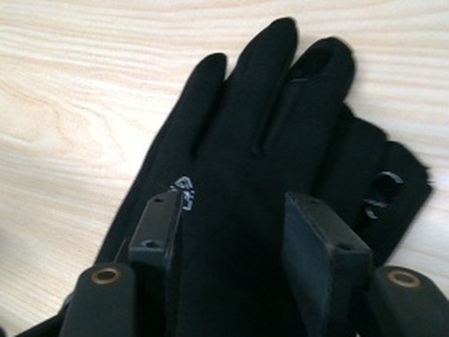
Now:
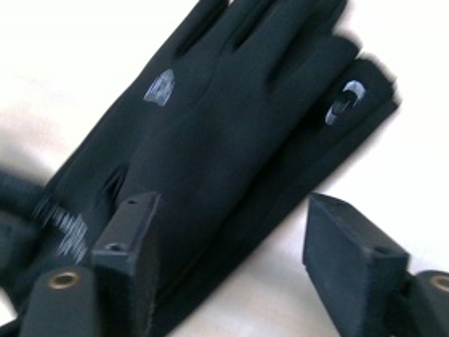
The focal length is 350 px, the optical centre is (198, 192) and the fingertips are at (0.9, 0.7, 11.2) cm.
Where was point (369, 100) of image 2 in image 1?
[409, 188]
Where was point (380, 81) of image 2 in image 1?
[415, 167]
